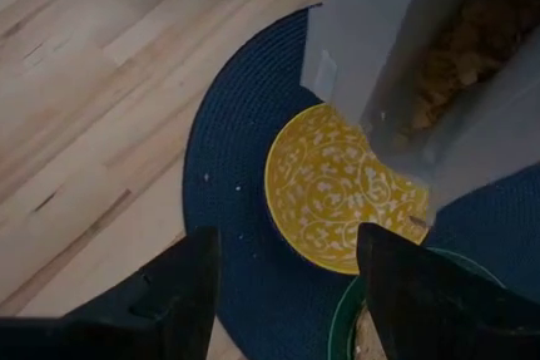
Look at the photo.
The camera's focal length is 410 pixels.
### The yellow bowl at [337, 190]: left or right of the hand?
Pretty sure it's right.

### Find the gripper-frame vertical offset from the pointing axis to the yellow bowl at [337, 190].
Move 0.057 meters down.

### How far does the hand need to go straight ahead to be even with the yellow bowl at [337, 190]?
0.180 meters.

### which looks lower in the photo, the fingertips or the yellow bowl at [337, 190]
The fingertips are lower in the photo.

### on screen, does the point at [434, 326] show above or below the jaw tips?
In the image, the point at [434, 326] is below the jaw tips.

